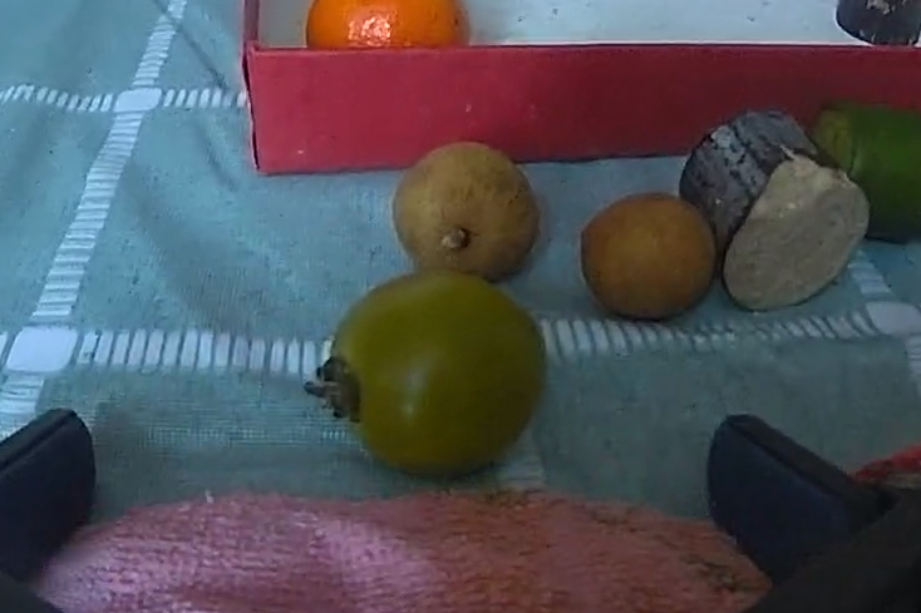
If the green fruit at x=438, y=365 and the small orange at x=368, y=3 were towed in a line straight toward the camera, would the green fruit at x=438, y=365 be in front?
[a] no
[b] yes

[b] yes

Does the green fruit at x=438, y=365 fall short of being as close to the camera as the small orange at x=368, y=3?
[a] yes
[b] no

[b] no

